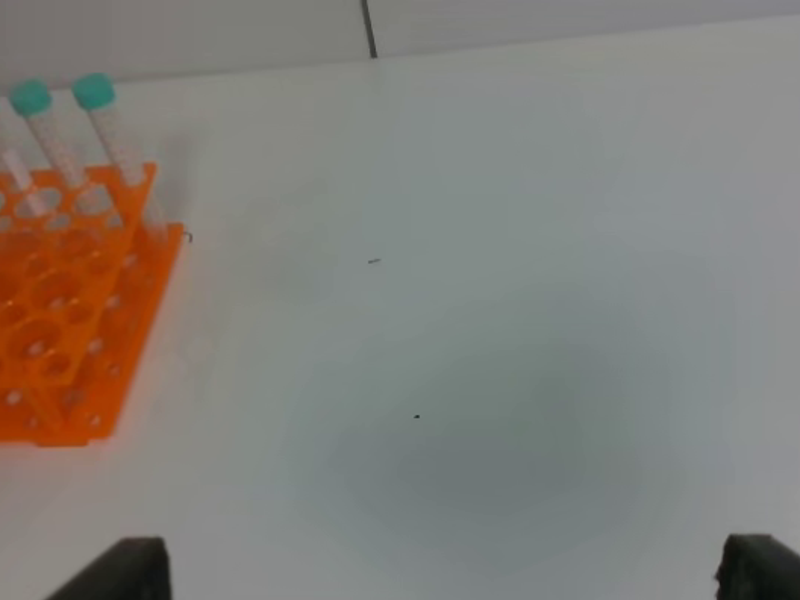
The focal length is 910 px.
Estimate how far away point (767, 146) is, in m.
0.569
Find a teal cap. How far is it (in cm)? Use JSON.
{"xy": [93, 90], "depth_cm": 49.4}
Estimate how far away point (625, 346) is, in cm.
47.9
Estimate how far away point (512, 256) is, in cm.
53.6
